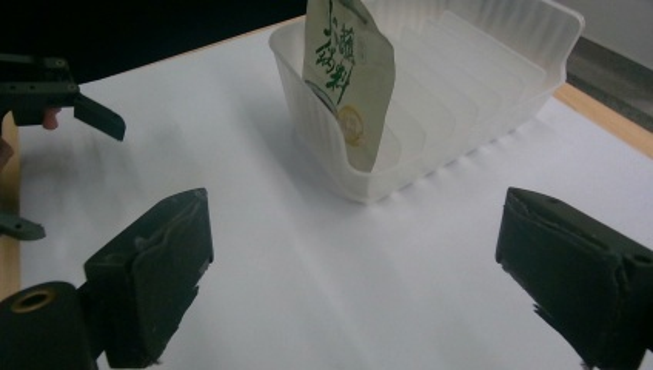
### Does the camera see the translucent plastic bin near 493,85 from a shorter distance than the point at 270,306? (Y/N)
N

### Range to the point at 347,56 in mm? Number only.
220

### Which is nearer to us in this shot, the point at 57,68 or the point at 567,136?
point at 57,68

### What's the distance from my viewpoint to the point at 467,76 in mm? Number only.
282

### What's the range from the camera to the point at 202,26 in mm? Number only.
1110

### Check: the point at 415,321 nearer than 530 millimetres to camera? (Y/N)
Y

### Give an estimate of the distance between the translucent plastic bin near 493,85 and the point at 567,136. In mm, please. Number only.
102

